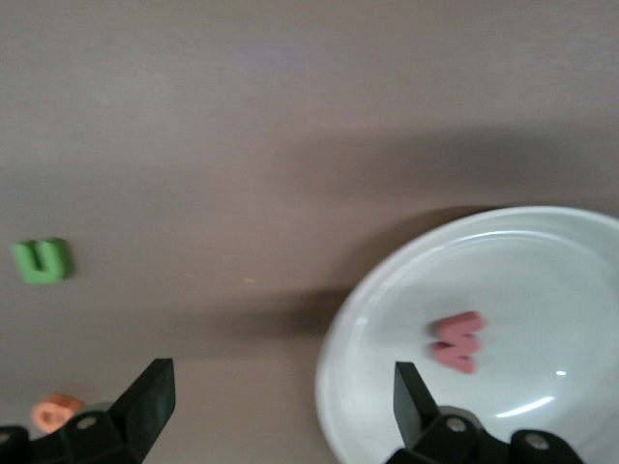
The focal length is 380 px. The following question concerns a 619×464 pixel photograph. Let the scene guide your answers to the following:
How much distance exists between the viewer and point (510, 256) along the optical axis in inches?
7.62

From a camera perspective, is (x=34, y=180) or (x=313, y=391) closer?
(x=34, y=180)

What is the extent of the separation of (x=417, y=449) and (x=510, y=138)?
15.4cm

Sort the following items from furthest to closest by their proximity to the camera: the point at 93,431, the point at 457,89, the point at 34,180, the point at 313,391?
the point at 313,391, the point at 34,180, the point at 457,89, the point at 93,431

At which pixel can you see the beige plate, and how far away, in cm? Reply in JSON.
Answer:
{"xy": [386, 290], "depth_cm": 19.8}

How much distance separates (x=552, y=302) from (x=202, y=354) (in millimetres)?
202

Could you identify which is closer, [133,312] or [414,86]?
[414,86]

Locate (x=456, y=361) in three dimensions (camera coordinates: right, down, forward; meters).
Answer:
(0.081, 0.072, 0.209)

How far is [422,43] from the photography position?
17.3 centimetres

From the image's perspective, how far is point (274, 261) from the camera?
20.7cm

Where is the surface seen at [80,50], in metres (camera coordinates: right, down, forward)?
(-0.112, -0.089, 0.180)

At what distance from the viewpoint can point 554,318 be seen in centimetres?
20.5

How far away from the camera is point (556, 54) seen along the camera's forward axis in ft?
0.566

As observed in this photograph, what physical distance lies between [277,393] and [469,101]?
0.198 meters

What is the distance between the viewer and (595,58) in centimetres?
17.2

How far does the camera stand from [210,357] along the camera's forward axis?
227 millimetres

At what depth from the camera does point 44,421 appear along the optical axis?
0.237 metres

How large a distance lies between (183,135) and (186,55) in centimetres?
3.8
